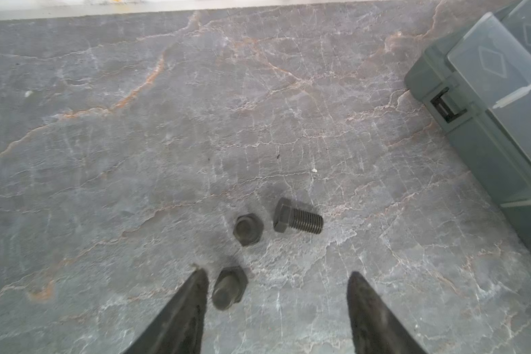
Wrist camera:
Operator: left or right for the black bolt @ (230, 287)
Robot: Left
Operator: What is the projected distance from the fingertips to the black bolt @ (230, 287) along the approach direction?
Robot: 4.0 centimeters
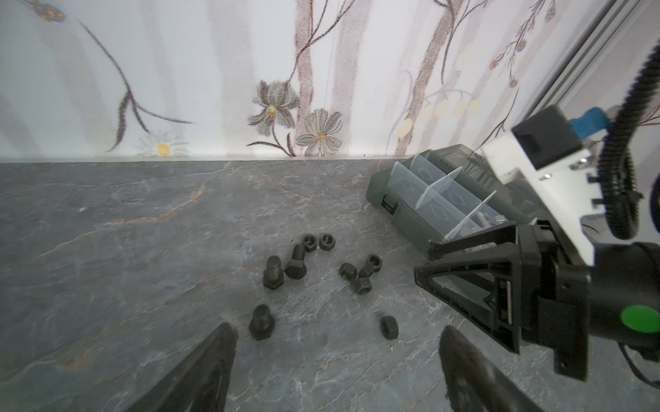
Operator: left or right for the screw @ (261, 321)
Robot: Left
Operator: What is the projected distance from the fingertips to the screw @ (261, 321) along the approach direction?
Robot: 8.6 centimeters
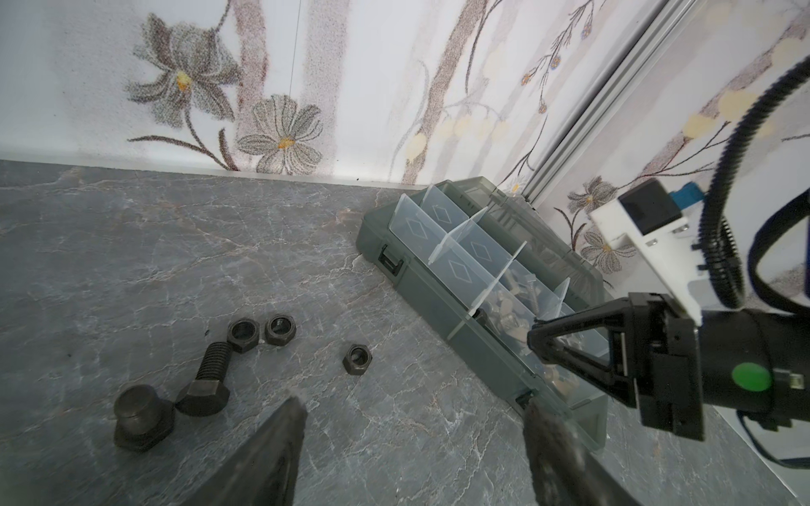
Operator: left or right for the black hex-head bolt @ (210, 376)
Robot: Left
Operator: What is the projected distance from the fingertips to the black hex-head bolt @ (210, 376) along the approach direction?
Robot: 6.6 centimeters
